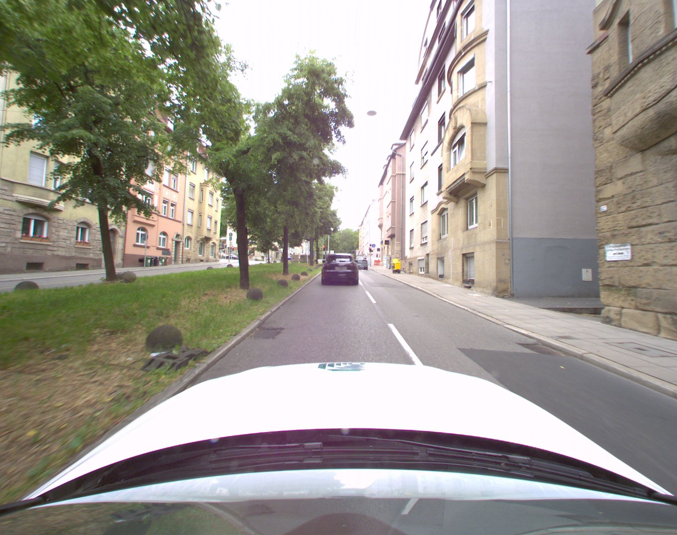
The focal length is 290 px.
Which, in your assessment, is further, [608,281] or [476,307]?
[476,307]

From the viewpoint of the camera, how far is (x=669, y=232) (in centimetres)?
563

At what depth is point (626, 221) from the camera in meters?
6.45

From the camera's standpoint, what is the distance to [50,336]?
409 centimetres

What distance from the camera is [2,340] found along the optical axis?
153 inches

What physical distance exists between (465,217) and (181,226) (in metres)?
30.3

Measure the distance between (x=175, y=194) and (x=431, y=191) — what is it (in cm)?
2698

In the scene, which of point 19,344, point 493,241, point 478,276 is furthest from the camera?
point 478,276

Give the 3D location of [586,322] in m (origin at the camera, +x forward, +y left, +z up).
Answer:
(7.23, -6.13, -1.33)

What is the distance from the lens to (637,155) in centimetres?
618

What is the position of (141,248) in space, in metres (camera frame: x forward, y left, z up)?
(26.44, 18.13, 1.80)

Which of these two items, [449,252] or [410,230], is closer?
[449,252]

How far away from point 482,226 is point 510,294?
338cm

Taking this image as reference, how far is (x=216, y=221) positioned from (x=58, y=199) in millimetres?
34461

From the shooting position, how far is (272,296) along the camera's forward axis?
9498 mm

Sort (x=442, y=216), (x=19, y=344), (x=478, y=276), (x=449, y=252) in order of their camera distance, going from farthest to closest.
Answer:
(x=442, y=216), (x=449, y=252), (x=478, y=276), (x=19, y=344)

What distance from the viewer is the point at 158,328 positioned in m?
4.93

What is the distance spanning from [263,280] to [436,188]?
547 inches

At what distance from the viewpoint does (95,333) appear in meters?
4.33

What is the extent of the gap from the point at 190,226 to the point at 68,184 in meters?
27.6

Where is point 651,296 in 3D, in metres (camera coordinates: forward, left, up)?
(6.00, -6.47, -0.58)

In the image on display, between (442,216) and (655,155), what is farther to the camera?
(442,216)

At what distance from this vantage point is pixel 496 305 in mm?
9916
